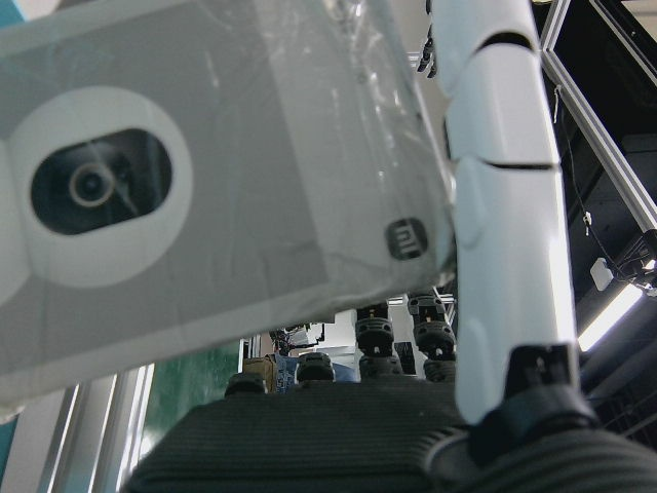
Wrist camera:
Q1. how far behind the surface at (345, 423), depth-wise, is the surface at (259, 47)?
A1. 2.5 cm

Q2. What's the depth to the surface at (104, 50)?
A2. 10.8 cm

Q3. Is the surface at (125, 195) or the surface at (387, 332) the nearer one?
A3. the surface at (125, 195)

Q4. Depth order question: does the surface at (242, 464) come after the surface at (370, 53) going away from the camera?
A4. no

